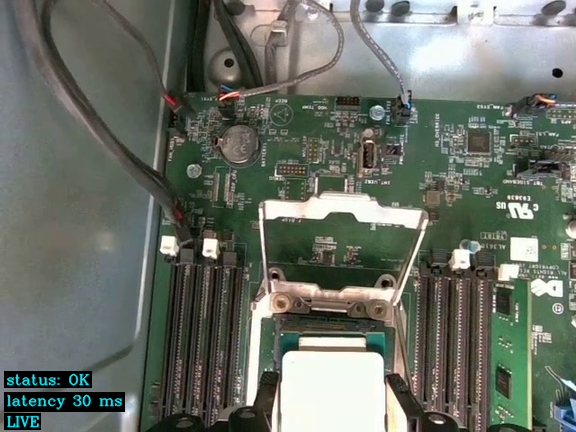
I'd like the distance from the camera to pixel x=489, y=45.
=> 202 mm
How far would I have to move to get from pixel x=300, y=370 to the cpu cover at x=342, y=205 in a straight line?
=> 72 mm
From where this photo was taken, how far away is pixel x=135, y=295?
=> 173 mm
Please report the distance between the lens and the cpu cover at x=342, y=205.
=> 124 mm
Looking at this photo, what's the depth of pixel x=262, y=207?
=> 128 mm
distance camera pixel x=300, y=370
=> 147 mm
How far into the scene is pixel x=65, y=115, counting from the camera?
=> 118 mm
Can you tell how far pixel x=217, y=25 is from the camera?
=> 217 mm
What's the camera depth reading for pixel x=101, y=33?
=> 133 mm
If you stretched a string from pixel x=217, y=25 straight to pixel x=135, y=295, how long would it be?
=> 164 mm
